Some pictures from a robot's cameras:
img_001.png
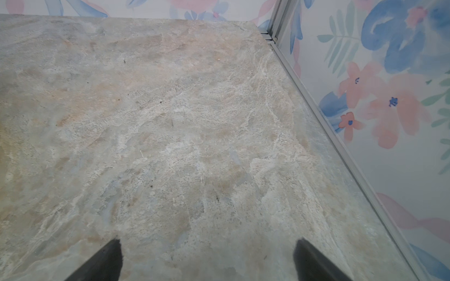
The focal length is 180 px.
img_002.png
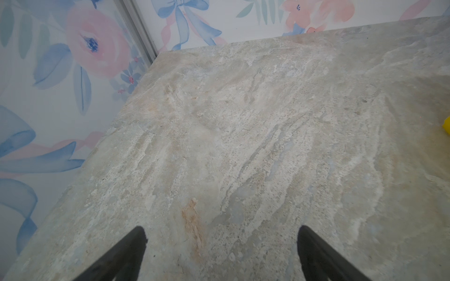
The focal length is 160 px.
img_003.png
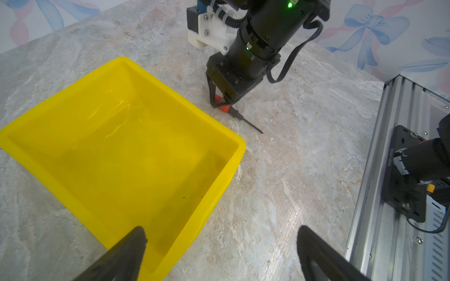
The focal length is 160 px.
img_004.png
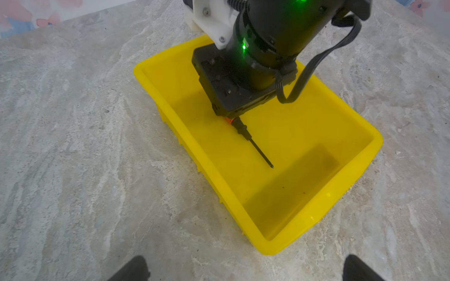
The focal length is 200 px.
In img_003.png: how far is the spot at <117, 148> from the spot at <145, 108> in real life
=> 82mm.
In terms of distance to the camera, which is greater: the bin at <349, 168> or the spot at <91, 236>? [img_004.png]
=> The spot at <91, 236>.
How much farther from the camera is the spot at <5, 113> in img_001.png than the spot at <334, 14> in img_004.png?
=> 97mm.
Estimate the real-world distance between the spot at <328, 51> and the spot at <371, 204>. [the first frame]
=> 274mm.
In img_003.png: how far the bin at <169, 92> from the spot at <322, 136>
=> 313mm.
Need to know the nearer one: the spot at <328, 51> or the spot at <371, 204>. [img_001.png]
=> The spot at <371, 204>.
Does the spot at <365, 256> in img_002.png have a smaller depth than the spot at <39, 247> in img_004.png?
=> Yes.
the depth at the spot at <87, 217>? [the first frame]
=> 178mm.
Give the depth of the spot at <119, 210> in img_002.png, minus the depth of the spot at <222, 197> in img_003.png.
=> -61mm.
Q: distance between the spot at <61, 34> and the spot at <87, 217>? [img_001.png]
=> 352mm.
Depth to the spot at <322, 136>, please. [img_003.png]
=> 333mm.
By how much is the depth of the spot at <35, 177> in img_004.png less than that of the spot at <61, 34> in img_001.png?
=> 65mm.
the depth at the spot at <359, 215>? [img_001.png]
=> 240mm.
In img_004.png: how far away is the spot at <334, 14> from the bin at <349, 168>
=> 130mm.
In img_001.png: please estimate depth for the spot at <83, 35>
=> 342mm.
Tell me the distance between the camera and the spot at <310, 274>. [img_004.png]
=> 209mm.
